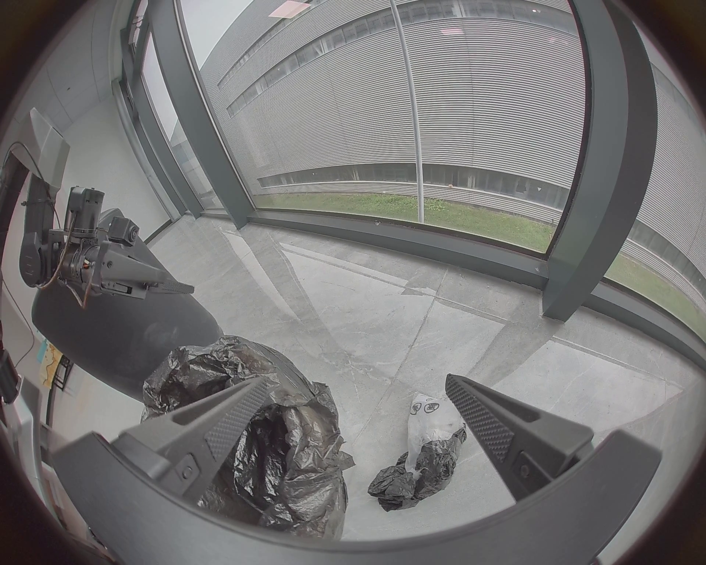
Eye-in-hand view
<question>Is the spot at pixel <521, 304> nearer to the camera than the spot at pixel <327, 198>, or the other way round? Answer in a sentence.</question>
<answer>Between the spot at pixel <327, 198> and the spot at pixel <521, 304>, the one closer to the camera is the spot at pixel <521, 304>.</answer>
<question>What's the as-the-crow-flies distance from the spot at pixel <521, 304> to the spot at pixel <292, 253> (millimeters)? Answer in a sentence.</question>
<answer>The spot at pixel <521, 304> and the spot at pixel <292, 253> are 686 mm apart.</answer>
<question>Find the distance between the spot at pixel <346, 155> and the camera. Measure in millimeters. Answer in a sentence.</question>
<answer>Relative to the camera, the spot at pixel <346, 155> sits at a depth of 497 mm.</answer>
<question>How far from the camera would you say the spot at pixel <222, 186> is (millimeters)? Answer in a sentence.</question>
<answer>The spot at pixel <222, 186> is at a depth of 811 mm.</answer>
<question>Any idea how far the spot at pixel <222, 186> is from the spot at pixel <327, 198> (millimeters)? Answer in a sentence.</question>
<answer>The spot at pixel <327, 198> lies at a distance from the spot at pixel <222, 186> of about 639 mm.</answer>
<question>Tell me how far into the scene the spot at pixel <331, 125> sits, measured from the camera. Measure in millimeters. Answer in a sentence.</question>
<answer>The picture puts the spot at pixel <331, 125> at a depth of 443 mm.</answer>
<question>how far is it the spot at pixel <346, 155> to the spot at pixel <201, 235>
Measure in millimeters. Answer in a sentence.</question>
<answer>Between the spot at pixel <346, 155> and the spot at pixel <201, 235>, the distance is 1284 mm.</answer>
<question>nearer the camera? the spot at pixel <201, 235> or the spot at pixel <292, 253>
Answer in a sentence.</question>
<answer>Looking at the spot at pixel <201, 235> and the spot at pixel <292, 253>, what sits nearer the lens is the spot at pixel <292, 253>.</answer>
